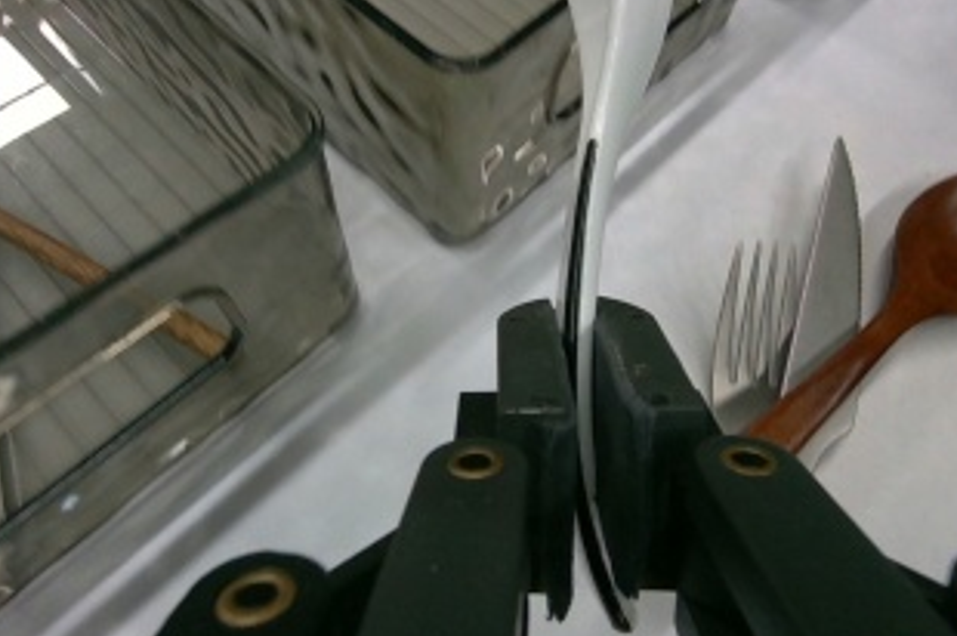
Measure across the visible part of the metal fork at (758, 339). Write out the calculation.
Actual size: about 2.0 cm
Opposite edges: (716, 332), (786, 345)
Size in pixels = sqrt((786 - 716)^2 + (345 - 332)^2) = 71 px
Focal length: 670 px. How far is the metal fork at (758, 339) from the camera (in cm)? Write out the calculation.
Depth = focal length * actual size / size in pixels = 670 * 2.0 / 71 = 18.9 cm
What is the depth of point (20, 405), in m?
0.113
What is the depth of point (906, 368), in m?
0.201
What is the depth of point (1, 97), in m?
0.215
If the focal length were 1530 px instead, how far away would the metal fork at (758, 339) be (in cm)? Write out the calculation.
Depth = focal length * actual size / size in pixels = 1530 * 2.0 / 71 = 43.1 cm
